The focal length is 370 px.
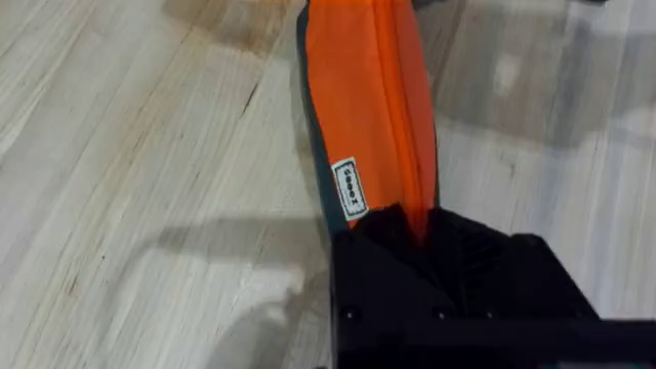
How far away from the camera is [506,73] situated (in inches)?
12.28

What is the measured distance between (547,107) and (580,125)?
0.031 m

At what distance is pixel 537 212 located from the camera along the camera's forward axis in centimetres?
28.7

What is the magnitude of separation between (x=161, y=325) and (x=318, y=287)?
0.346 feet

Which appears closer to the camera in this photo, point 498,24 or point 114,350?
point 114,350

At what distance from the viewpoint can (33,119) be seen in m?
0.266

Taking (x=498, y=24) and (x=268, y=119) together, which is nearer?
(x=268, y=119)

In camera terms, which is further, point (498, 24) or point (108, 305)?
point (498, 24)

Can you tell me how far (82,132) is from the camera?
0.876ft

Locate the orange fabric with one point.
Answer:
(369, 114)

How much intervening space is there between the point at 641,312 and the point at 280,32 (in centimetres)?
34.8

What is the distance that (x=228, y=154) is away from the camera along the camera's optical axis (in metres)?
0.273

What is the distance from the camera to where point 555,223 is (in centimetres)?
28.6

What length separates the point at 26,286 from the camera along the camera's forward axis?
0.792 feet

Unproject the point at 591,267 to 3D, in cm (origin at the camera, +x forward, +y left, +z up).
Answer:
(28.2, -20.2, -5.9)

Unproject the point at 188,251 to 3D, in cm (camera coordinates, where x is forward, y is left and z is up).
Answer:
(25.6, 9.4, -4.3)

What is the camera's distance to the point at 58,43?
28.0 centimetres

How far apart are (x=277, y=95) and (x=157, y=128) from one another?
0.299ft
